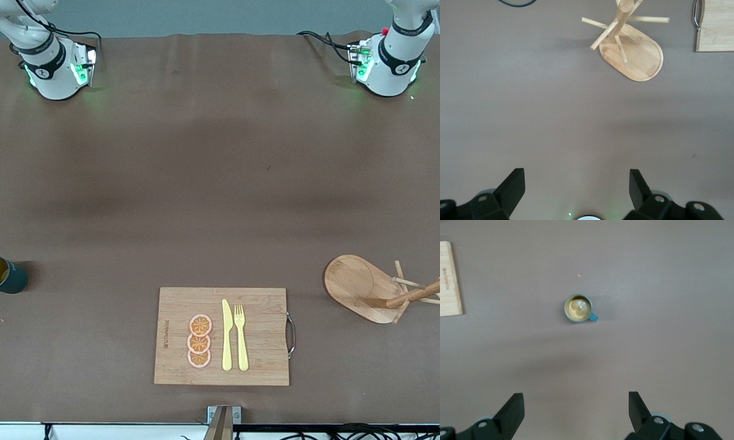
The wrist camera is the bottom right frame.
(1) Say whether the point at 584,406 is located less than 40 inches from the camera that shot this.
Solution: Yep
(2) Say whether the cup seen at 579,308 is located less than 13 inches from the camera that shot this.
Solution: Nope
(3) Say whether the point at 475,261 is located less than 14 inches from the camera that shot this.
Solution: Nope
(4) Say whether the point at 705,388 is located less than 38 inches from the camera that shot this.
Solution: Yep
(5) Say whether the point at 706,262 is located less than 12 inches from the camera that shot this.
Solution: Nope
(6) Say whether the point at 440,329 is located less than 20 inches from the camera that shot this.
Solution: Nope
